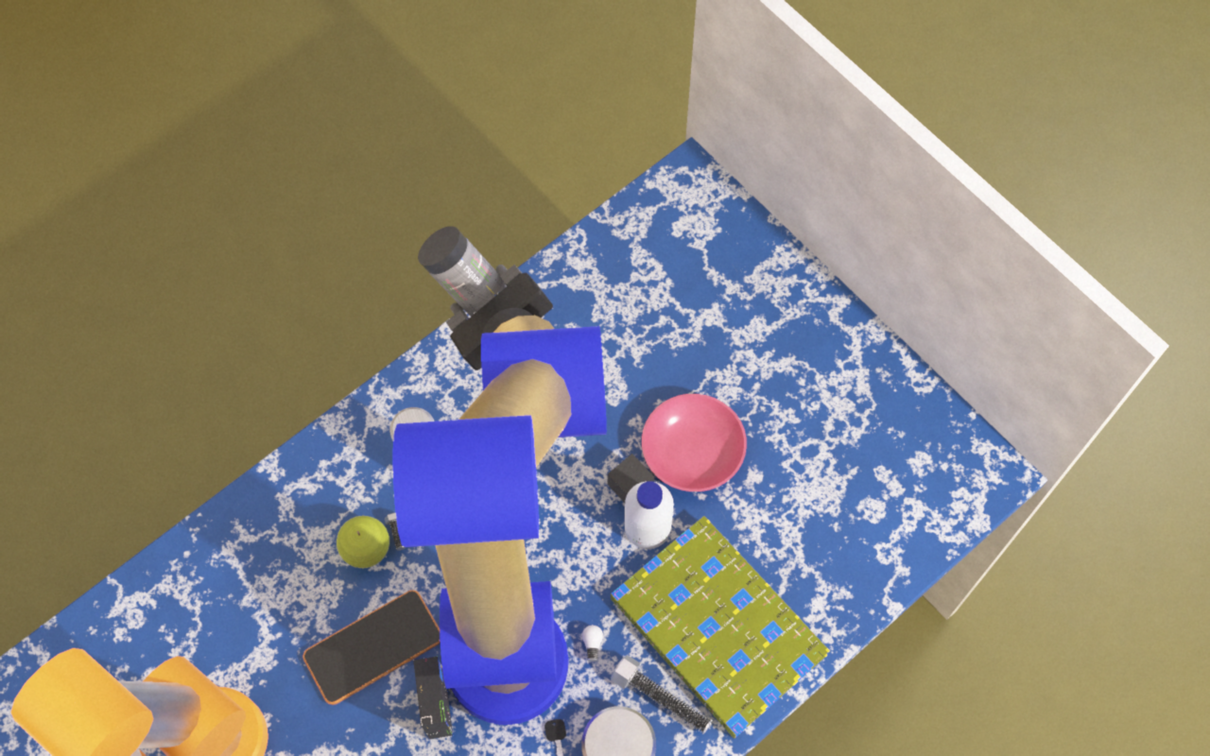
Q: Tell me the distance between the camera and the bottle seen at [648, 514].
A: approx. 5.8 ft
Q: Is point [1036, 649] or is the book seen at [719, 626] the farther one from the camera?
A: point [1036, 649]
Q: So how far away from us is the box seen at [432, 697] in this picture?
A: approx. 5.6 ft
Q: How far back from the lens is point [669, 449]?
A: approx. 6.2 ft
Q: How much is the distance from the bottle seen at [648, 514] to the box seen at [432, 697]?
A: approx. 1.1 ft
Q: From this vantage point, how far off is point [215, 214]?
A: approx. 9.2 ft
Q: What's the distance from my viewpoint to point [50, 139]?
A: approx. 9.4 ft
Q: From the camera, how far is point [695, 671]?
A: approx. 5.8 ft
